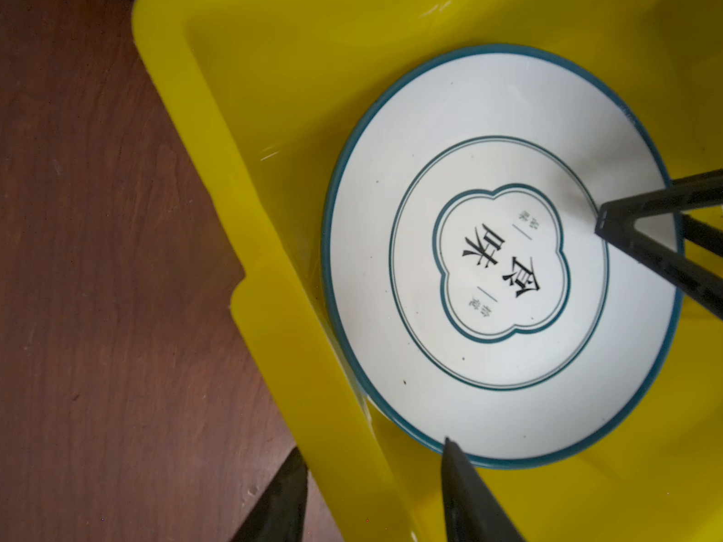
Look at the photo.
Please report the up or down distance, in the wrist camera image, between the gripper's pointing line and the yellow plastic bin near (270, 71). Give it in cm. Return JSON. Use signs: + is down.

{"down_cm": -10.2}

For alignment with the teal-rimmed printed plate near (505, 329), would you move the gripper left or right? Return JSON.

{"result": "right"}

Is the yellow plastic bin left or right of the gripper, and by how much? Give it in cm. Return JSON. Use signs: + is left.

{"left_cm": 4.0}

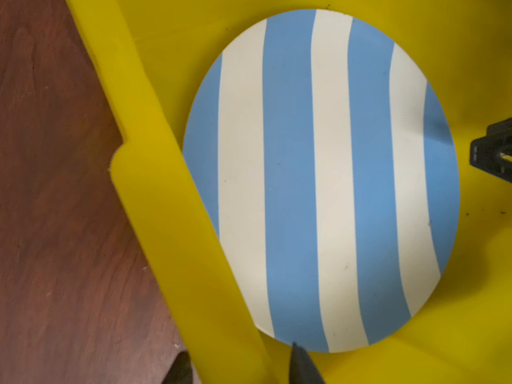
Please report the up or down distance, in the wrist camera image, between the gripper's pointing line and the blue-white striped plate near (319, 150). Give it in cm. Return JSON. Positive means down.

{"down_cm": -1.5}

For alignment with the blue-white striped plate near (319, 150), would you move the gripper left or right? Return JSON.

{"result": "right"}

